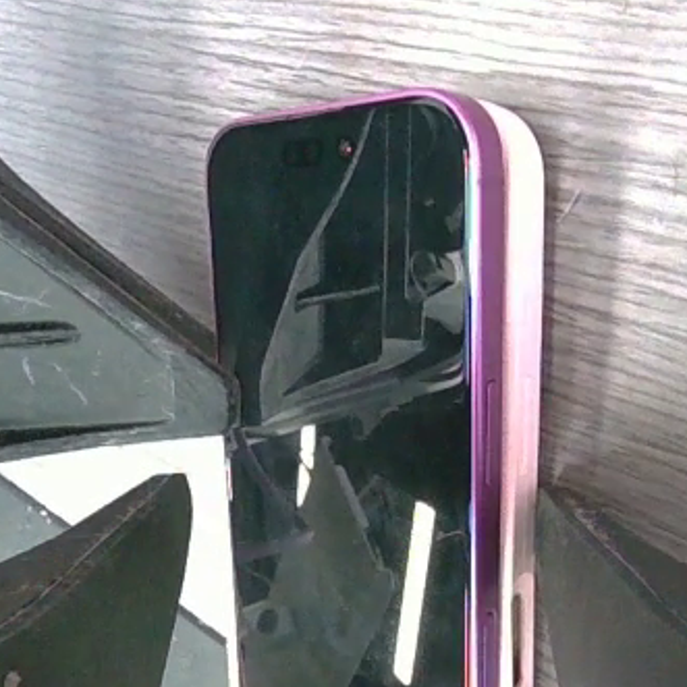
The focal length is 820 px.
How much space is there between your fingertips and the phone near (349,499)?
0.3 cm
